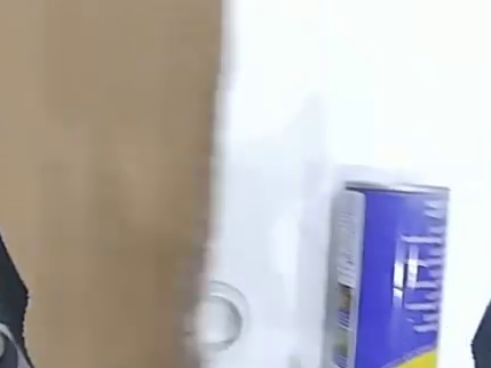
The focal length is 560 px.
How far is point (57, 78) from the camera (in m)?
0.185
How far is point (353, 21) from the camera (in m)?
0.377
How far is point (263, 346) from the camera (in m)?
0.371
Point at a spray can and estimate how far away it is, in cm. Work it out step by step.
Position in the image: (385, 226)
Edges: (329, 339), (436, 346)
Size in pixels = sqrt((436 - 329)**2 + (346 - 339)**2) = 107 px
True size ~ 6.4 cm
Depth = focal length * true size / size in pixels = 560 * 6.4 / 107 = 33.5 cm
